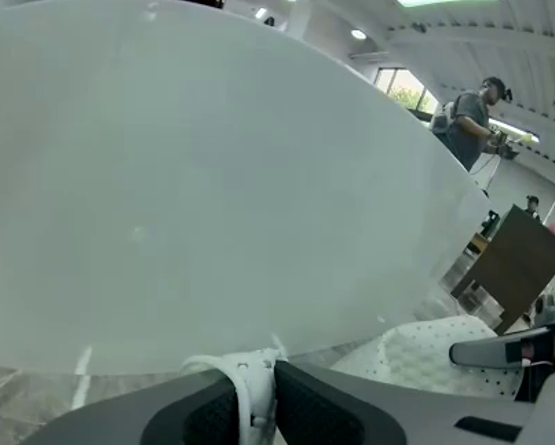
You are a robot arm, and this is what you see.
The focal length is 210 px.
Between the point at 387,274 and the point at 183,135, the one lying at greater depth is the point at 387,274.
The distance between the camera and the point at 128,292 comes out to 244 mm.
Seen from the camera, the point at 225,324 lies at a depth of 337 mm.
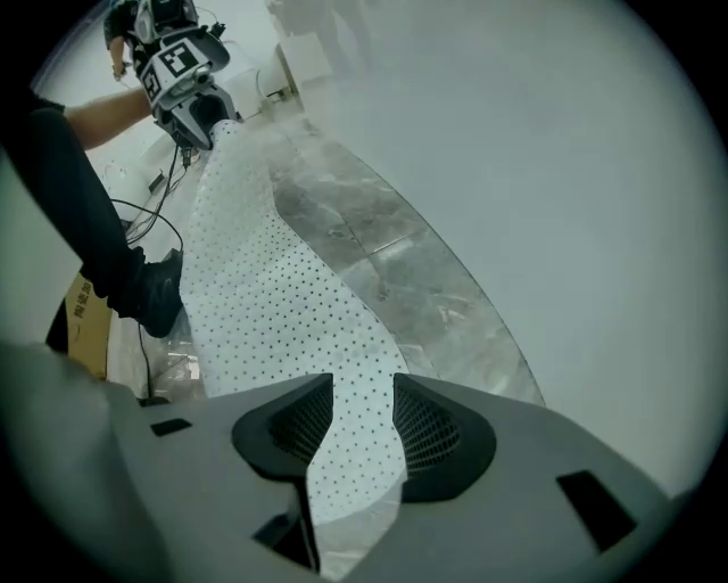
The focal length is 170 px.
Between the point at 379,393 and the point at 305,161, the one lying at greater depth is the point at 305,161.
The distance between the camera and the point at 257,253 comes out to 307 mm.
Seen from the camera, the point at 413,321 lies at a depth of 218 mm.
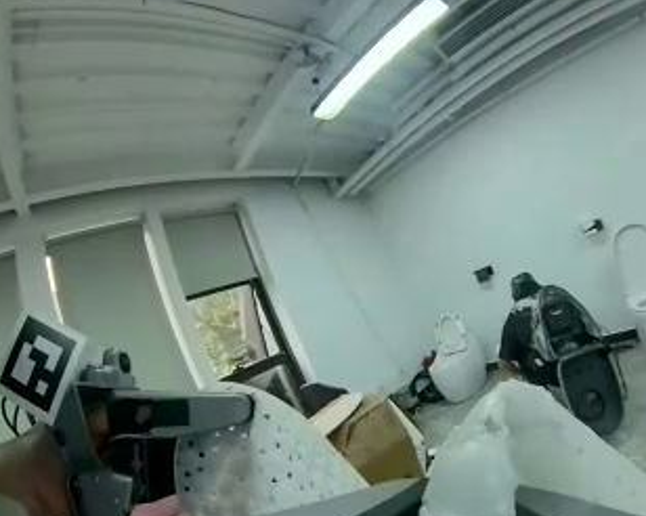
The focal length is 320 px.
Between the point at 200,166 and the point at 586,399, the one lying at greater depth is the point at 200,166.
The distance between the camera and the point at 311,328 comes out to 3133 mm.
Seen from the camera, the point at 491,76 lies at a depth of 2313 mm.
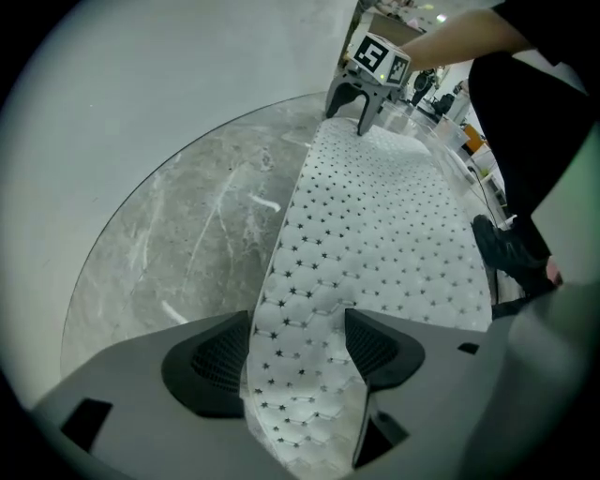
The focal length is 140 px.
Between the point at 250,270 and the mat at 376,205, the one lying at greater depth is the mat at 376,205.
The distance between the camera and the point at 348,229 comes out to 146 mm.
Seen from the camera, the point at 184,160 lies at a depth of 154 mm.
